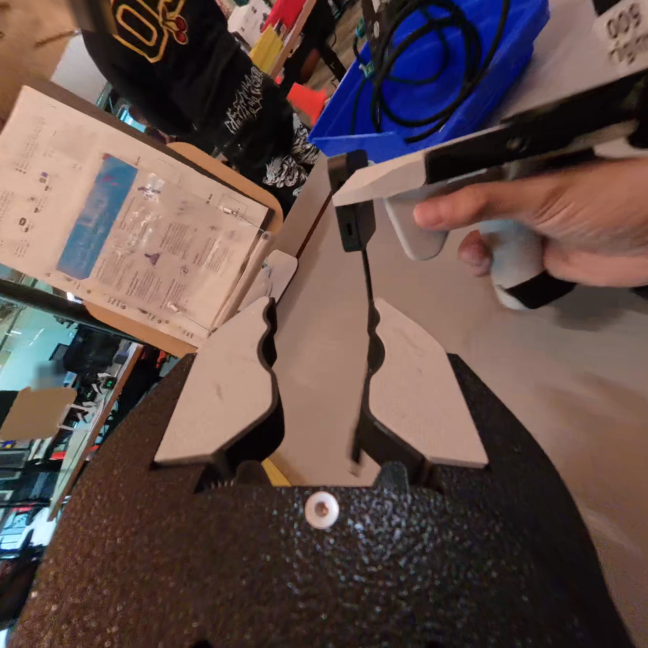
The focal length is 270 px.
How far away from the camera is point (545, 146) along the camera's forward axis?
120mm

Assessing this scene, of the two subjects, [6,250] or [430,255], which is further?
[6,250]

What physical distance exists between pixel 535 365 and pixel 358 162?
0.694ft

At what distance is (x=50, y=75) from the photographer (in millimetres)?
4818

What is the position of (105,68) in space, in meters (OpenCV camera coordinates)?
(-0.825, -0.968, 1.028)

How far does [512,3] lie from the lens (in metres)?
0.321

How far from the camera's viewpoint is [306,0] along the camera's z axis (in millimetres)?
1553

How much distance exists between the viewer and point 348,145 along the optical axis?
1.404 ft

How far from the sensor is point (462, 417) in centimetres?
7.0

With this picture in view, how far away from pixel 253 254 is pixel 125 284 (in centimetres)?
22.4

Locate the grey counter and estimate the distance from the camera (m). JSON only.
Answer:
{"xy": [525, 368], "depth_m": 0.229}

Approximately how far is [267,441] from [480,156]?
0.151 m

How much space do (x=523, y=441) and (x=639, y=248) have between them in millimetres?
145

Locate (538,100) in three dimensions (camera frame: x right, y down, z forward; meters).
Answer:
(0.249, -0.258, 0.315)

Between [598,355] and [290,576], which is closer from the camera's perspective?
[290,576]

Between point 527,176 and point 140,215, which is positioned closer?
point 527,176

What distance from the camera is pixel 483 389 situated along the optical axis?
0.256 feet

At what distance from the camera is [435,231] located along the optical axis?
15.5 centimetres

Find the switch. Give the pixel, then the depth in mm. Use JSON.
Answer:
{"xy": [352, 210], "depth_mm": 174}
